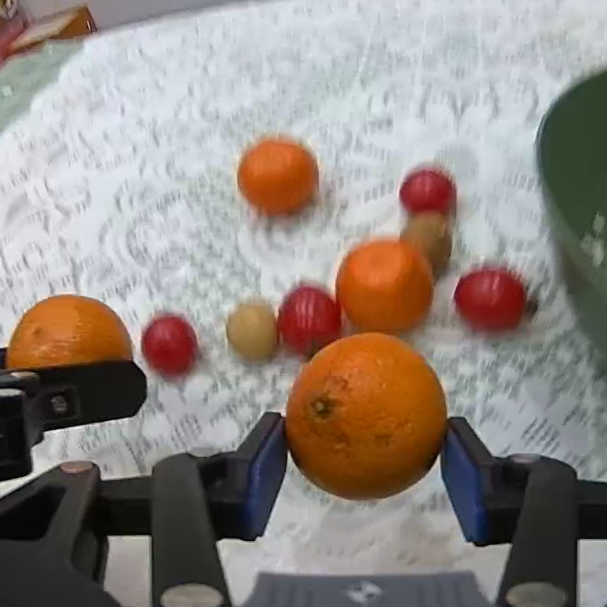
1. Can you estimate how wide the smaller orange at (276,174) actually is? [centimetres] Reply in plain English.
The physical width of the smaller orange at (276,174) comes out to 4.5 cm.
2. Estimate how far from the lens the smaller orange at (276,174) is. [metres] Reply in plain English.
The smaller orange at (276,174) is at a depth of 0.316 m.
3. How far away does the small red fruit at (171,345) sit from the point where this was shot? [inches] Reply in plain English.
The range from the camera to the small red fruit at (171,345) is 10.5 in.
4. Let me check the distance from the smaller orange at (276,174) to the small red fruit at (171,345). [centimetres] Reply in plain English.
From the smaller orange at (276,174) to the small red fruit at (171,345) it is 11.0 cm.
